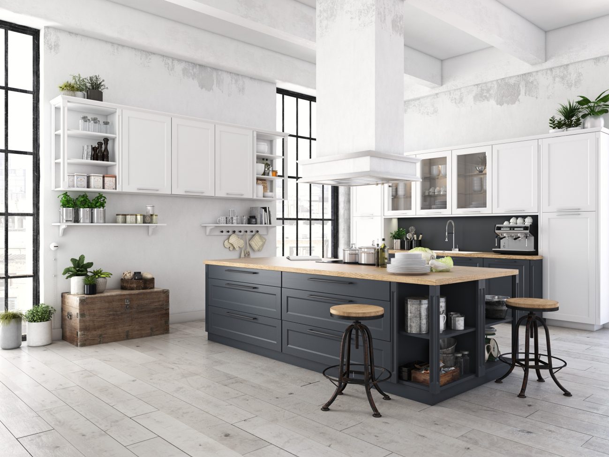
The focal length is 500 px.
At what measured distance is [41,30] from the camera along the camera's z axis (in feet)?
17.0

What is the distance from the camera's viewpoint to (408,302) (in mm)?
3386

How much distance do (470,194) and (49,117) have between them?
204 inches

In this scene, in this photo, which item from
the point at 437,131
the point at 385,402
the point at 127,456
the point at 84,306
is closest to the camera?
the point at 127,456

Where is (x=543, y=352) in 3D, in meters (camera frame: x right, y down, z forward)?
(2.20, 1.14, 4.64)

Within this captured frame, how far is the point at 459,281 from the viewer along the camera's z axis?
3454 mm

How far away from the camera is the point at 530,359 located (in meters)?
3.68

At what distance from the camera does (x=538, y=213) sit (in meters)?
6.08

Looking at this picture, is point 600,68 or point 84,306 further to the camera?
point 600,68

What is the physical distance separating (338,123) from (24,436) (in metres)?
3.15

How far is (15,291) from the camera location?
17.0ft

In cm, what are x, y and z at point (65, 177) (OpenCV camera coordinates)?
(-239, -51, 503)

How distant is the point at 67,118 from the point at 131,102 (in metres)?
0.83

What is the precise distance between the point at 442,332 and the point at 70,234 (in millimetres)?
3980

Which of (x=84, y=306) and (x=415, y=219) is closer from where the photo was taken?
(x=84, y=306)

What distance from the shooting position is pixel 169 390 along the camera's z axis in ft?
11.7

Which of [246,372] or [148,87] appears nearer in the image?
[246,372]

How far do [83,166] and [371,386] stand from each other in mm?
3806

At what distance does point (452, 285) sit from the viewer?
3.74m

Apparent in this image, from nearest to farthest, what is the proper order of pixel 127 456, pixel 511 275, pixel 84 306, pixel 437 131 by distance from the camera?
pixel 127 456 < pixel 511 275 < pixel 84 306 < pixel 437 131

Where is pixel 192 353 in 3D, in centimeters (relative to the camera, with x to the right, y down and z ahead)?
(-104, 115, 466)

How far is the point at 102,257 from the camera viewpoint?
558 centimetres

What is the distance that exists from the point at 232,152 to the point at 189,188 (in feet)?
2.58
